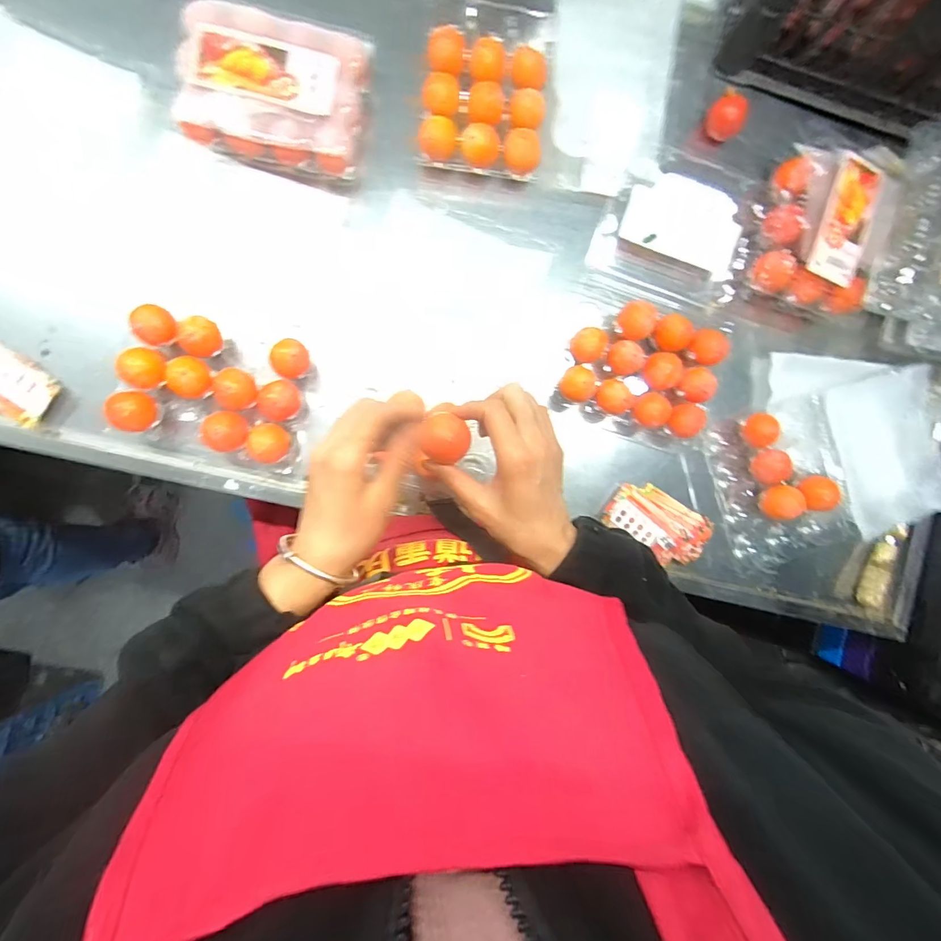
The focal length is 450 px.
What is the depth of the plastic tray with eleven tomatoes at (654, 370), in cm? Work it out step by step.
Edges: (570, 340), (717, 389)
Physical span ≈ 17.9 cm
Span in the image = √((717 − 570)² + (389 − 340)²) = 155 px
Distance = focal length × physical span ÷ span in the image = 450 × 17.9 ÷ 155 = 52.0 cm
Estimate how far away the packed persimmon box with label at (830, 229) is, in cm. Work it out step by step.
Edges: (845, 149), (790, 306)
Physical span ≈ 19.4 cm
Span in the image = √((845 − 790)² + (306 − 149)²) = 166 px
Distance = focal length × physical span ÷ span in the image = 450 × 19.4 ÷ 166 = 52.6 cm
